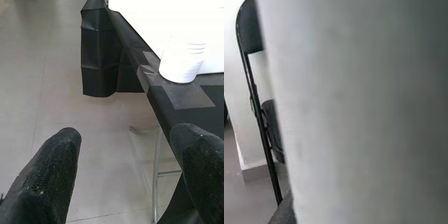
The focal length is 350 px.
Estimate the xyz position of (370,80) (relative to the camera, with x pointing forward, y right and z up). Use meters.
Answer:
(0.050, 0.005, 0.005)

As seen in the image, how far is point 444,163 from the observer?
0.05 m

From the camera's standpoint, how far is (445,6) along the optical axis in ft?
0.15

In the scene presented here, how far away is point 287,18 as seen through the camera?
0.05 meters

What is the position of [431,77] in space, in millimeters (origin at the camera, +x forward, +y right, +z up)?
(48, 14, 5)

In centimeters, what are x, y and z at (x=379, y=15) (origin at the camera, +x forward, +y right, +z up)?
(4.8, 0.6, 1.3)

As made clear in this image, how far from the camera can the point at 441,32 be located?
0.05 m

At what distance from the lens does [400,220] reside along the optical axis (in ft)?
0.18

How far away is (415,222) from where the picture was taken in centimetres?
5.5

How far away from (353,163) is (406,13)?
0.02m

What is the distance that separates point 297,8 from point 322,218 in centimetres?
3.6

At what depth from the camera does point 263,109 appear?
105.9cm

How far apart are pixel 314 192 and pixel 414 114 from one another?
2.4cm

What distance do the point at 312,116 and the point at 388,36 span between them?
0.057 feet

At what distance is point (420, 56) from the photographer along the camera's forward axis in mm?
48

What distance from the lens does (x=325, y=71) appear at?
52 millimetres
